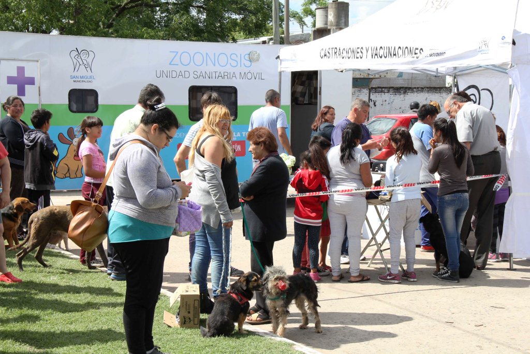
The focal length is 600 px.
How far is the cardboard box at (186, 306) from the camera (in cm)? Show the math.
Edge pixels: (183, 283), (183, 328)
Actual size ≈ 34.7 cm
Size in pixels = 328 − 283 = 45 px
Distance = focal length × actual size / size in pixels = 600 × 34.7 / 45 = 462.7 cm
